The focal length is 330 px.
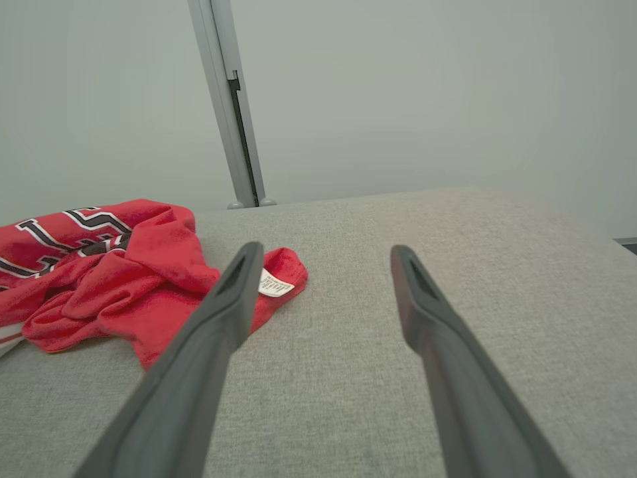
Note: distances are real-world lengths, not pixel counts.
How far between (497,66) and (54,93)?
0.814 m

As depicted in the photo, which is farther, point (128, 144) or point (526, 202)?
point (128, 144)

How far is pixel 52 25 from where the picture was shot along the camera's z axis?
0.531 meters

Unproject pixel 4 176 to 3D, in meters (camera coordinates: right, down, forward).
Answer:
(-0.651, -0.129, 0.667)

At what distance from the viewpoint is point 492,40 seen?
0.549m

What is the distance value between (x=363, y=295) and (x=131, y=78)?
59.6 cm

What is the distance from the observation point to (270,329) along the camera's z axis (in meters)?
0.228

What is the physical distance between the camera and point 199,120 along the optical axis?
0.621 metres

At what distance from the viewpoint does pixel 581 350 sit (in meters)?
0.194

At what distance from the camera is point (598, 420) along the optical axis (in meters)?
0.158

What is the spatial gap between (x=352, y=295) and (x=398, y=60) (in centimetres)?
49.8

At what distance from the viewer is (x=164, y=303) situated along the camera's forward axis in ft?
0.706

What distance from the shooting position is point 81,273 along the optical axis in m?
0.244

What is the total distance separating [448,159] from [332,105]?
0.264 metres

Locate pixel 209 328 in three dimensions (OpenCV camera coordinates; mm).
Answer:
(-25, 20, 75)

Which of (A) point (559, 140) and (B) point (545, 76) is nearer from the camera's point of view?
(B) point (545, 76)

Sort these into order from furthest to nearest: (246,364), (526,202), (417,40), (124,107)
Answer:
(124,107) → (417,40) → (526,202) → (246,364)

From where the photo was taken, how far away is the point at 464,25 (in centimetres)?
53.8

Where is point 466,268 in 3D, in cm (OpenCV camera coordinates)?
(12.4, 2.5, 26.8)

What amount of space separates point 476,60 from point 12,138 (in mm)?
897

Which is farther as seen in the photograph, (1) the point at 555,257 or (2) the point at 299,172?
(2) the point at 299,172

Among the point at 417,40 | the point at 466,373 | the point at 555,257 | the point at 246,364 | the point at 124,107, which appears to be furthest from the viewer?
the point at 124,107

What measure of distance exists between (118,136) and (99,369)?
0.563 metres
